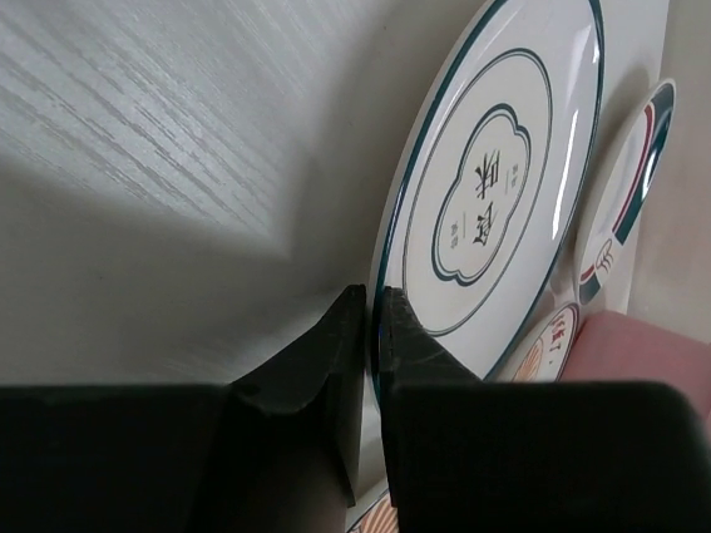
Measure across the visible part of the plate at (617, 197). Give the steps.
Actual size: about 16.4 cm
Edge pixels: (578, 295), (664, 79)
Size in the image = sqrt((664 - 578)^2 + (295 - 79)^2) = 232 px
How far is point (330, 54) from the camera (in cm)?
11.0
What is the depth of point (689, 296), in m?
0.753
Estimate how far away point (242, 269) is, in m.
0.113
